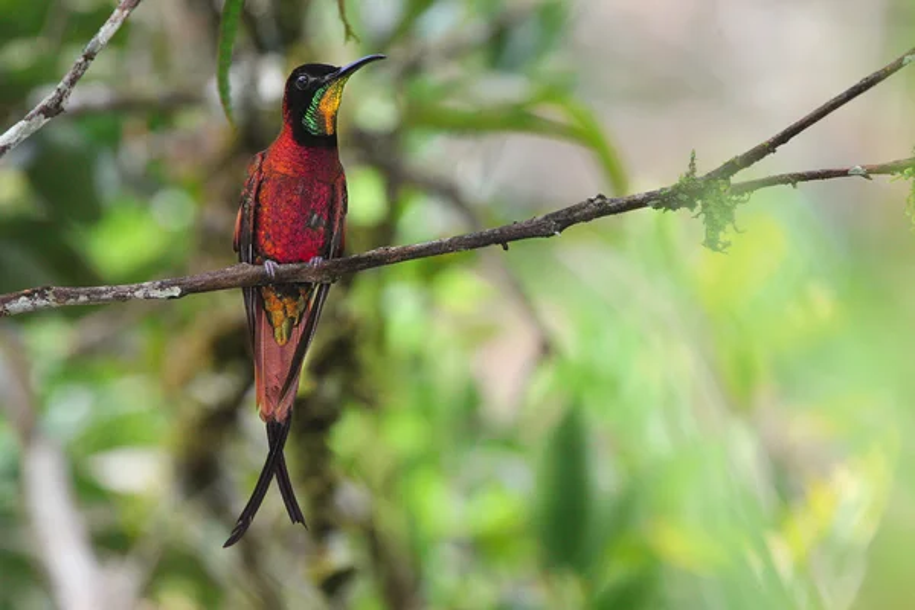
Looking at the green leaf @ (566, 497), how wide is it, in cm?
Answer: 3.3 centimetres
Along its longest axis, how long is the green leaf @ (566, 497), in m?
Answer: 0.095 metres
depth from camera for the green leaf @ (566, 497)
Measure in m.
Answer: 0.991 metres
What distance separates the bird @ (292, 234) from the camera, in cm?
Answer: 57.6 centimetres
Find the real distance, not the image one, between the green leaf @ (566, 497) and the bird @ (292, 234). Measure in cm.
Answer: 45.4 centimetres
